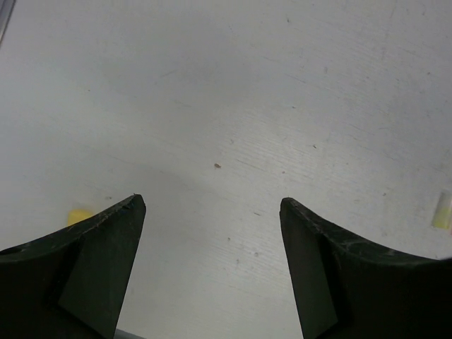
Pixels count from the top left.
<question>How deep is the yellow marker at 75,215 relative to the fingertips, in the gripper's pointing direction?</question>
<answer>0.063 m</answer>
<question>Tell me which way, left or right, the TCP should go for the yellow marker at 75,215.</question>
<answer>left</answer>
